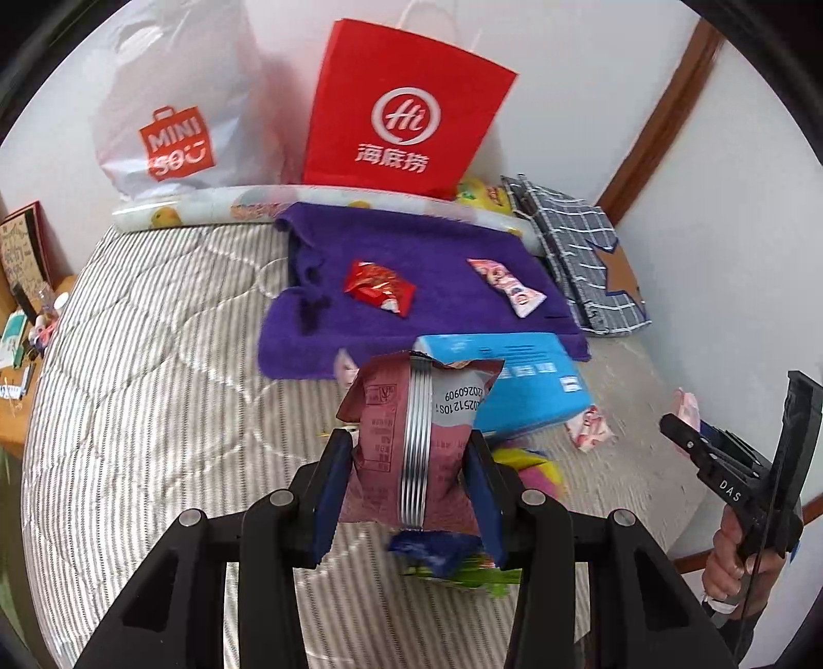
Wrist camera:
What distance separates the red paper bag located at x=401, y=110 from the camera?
30.5cm
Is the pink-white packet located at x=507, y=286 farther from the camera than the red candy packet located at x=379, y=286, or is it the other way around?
the pink-white packet
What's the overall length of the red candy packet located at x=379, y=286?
6.9cm
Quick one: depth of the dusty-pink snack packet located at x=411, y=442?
9.6cm
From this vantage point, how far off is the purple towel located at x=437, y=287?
36.1cm
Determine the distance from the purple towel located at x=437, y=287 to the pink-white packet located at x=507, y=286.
8.7cm
